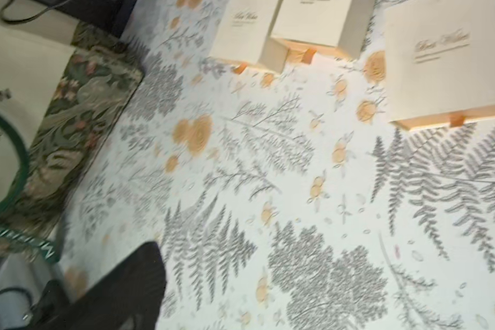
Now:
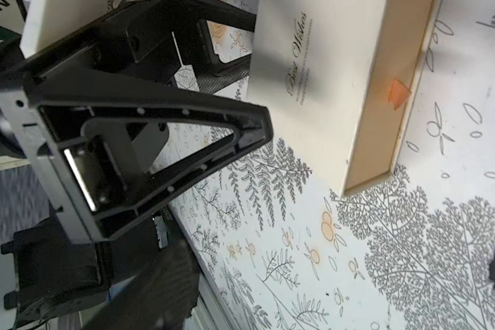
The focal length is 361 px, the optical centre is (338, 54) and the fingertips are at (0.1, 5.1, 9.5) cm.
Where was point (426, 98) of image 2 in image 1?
[338, 191]
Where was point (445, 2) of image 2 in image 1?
[352, 142]
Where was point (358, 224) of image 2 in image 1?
[286, 281]
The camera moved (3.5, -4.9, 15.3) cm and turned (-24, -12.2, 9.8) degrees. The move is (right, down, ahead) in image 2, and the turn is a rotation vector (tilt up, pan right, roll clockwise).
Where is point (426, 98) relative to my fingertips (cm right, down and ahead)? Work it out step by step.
Match in image 1: (338, 191)
Lens distortion: small, but non-square pixels can throw off triangulation
Depth by eye ≈ 16.3 cm
Right of the camera ≈ 4.0 cm
Down from the camera ≈ 1.8 cm
From the fingertips = (right, down, depth) - fingertips = (4.0, 1.8, 16.3) - (0.1, 5.1, 9.5) = (3.9, -3.3, 6.8) cm
Between the fingers? no
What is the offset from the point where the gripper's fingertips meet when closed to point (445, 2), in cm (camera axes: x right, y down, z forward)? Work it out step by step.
Match in image 1: (352, 142)
Lens distortion: small, but non-square pixels can throw off triangulation
Depth by eye ≈ 15.3 cm
Right of the camera ≈ 4.5 cm
Down from the camera ≈ -2.0 cm
From the fingertips = (right, down, depth) - fingertips = (4.5, -2.0, 15.3) - (0.1, 5.1, 9.5) = (4.4, -7.1, 5.8) cm
Between the fingers? no
